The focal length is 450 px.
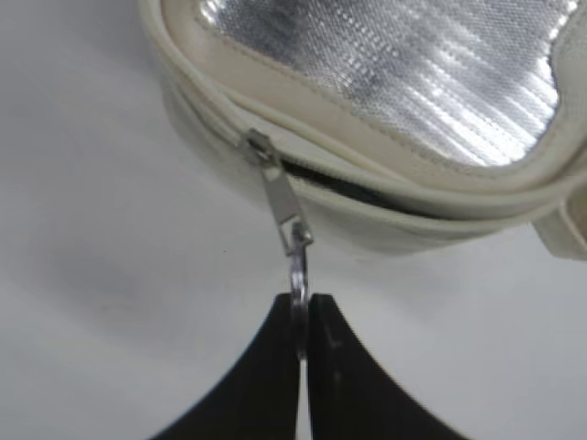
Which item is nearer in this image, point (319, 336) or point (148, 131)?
point (319, 336)

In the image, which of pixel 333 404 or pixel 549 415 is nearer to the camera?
pixel 333 404

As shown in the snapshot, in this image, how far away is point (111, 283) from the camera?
0.250 metres

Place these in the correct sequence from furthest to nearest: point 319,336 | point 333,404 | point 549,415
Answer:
point 549,415 → point 319,336 → point 333,404

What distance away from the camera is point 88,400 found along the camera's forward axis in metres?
0.239

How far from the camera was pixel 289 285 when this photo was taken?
0.823 ft

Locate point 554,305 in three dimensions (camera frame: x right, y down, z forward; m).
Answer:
(0.143, 0.055, 0.249)

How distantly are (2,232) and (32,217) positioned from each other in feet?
0.059

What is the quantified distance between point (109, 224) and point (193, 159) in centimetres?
5.9

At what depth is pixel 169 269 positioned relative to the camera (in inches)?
9.90

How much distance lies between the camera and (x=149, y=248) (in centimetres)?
25.3

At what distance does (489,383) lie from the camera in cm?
24.2

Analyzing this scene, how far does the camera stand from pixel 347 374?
8.0cm

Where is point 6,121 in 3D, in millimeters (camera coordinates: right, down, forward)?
(-168, -49, 266)

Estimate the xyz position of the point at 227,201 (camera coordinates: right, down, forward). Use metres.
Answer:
(-0.038, -0.002, 0.258)

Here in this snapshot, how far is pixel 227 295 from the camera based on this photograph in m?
0.249

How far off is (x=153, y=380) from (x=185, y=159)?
123 mm

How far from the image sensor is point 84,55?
0.274m

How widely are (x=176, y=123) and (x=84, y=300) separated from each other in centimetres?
11.1

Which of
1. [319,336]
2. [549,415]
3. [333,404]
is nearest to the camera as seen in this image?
[333,404]

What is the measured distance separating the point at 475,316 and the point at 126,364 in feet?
0.624

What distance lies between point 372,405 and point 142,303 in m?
0.203
